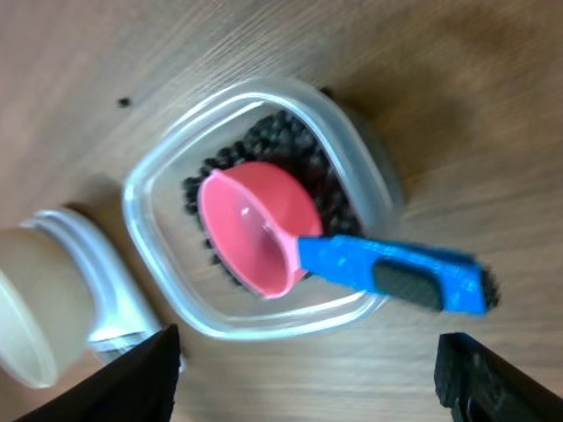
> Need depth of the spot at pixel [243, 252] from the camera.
0.221 meters
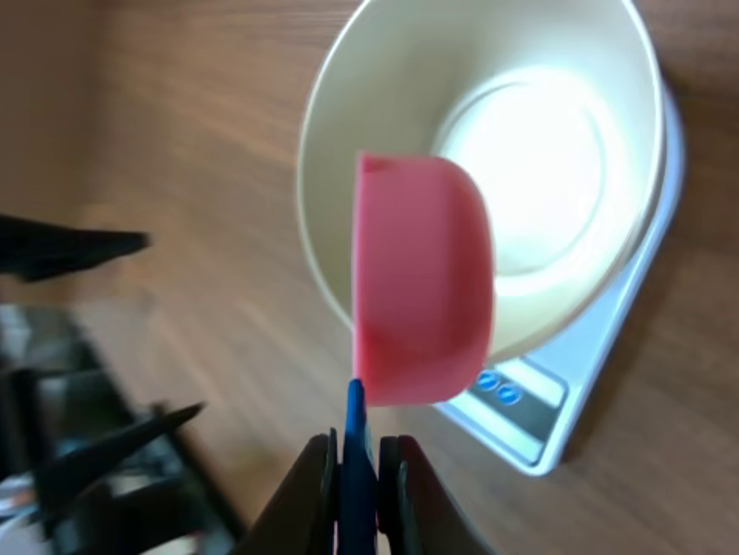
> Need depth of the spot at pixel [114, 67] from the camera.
0.709 meters
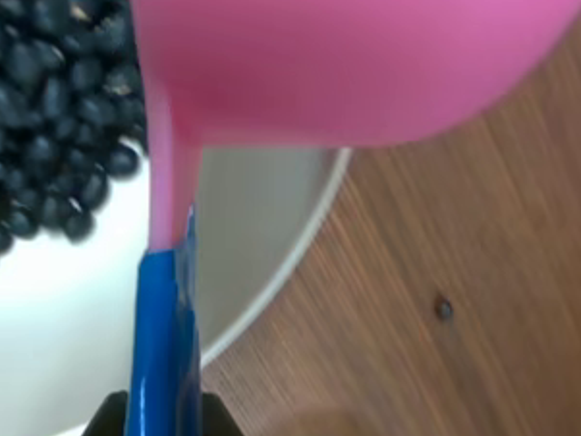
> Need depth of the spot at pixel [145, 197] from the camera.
0.174 meters
